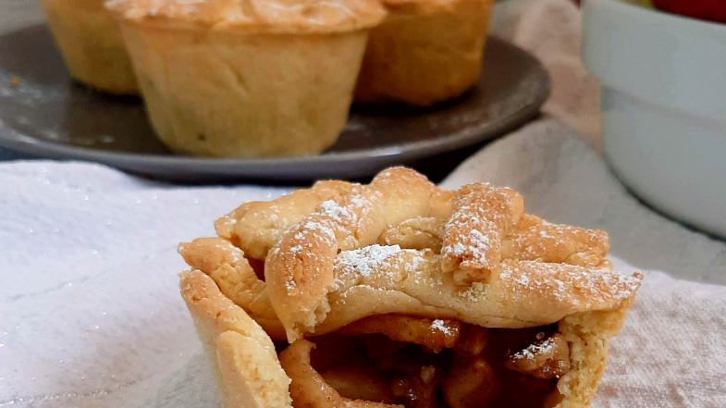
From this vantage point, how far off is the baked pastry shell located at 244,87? About 280 millimeters
